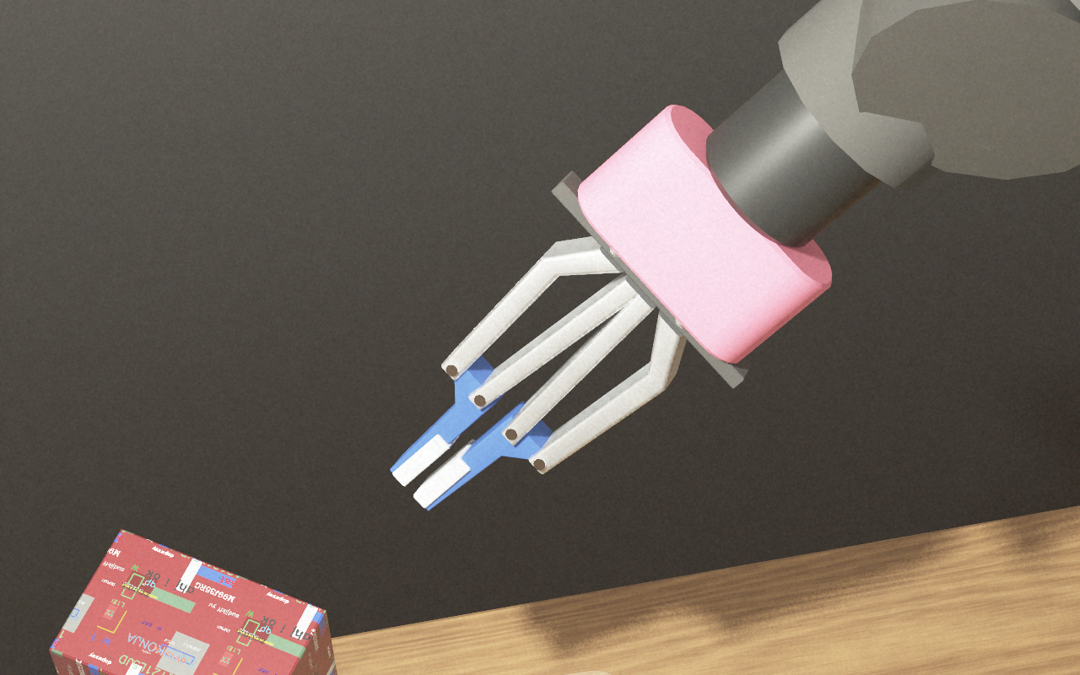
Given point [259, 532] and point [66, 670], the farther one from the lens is point [259, 532].
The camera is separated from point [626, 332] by thirty-eight inches.
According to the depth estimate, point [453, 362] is thirty-nine inches from the camera.
